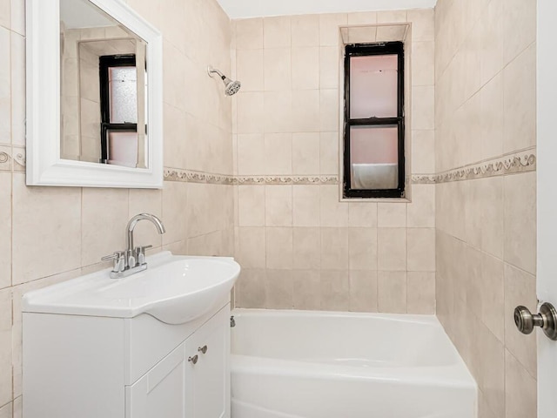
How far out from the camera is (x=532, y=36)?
1198 millimetres

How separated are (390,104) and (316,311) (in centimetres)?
168

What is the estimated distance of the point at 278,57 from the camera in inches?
112

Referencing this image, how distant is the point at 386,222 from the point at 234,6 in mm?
1838

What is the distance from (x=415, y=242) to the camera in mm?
2746

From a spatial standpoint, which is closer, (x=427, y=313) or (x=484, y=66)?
(x=484, y=66)

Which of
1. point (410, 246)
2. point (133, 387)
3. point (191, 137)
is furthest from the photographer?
point (410, 246)

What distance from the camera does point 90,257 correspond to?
1364 millimetres

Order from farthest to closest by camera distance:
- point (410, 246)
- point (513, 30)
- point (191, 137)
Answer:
point (410, 246) → point (191, 137) → point (513, 30)

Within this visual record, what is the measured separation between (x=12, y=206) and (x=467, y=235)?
187cm

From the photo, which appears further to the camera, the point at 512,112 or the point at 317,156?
the point at 317,156

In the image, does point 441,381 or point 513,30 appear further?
point 441,381

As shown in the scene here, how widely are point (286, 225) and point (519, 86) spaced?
1.83 m

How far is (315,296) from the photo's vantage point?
2875 millimetres

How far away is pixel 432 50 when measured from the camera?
106 inches

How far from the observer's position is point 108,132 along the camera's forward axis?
148 centimetres

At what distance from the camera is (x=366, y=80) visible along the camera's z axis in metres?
3.06

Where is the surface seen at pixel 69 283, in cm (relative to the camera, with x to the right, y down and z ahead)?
(-66, 23, 123)

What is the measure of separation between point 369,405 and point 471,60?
1.70 meters

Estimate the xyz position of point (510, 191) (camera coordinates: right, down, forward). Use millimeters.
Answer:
(824, -63, 1390)

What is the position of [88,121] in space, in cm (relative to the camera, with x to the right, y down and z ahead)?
(-66, -31, 137)

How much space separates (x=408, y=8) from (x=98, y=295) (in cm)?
264

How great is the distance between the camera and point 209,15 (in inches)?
97.2
